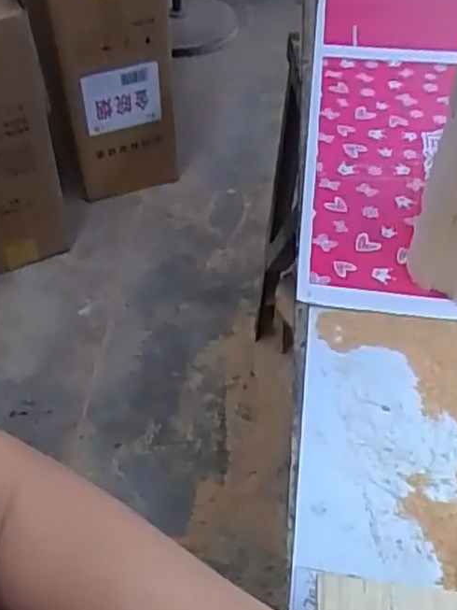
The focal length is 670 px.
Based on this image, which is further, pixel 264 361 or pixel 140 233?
pixel 140 233

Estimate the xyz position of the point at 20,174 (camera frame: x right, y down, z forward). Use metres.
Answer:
(-0.451, -0.283, 1.416)

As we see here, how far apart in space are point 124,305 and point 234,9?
1522mm

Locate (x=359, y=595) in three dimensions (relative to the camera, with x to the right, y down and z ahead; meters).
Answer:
(0.069, 0.154, 0.361)

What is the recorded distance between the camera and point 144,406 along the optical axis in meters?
1.301

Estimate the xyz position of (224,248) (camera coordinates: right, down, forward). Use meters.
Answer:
(-0.012, -0.133, 1.599)

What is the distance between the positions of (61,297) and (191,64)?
1.027 metres

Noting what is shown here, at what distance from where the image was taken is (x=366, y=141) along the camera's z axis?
2.280 ft

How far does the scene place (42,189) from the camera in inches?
57.72

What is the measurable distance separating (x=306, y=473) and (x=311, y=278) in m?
0.171

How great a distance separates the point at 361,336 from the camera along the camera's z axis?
0.523m

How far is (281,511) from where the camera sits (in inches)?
44.43

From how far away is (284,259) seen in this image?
1.178 meters

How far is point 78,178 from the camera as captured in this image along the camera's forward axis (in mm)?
1574

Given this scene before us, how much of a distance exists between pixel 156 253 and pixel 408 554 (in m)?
1.231

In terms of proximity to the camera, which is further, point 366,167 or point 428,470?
point 366,167

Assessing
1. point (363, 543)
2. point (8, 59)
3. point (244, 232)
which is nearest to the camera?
point (363, 543)

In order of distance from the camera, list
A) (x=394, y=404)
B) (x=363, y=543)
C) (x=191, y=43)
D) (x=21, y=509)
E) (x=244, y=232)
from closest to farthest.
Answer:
(x=21, y=509) < (x=363, y=543) < (x=394, y=404) < (x=244, y=232) < (x=191, y=43)

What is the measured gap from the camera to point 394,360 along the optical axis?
1.674 ft

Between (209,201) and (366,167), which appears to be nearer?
(366,167)

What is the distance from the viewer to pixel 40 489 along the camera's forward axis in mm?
309

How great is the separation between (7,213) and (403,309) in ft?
3.738

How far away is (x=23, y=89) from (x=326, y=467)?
1091 mm
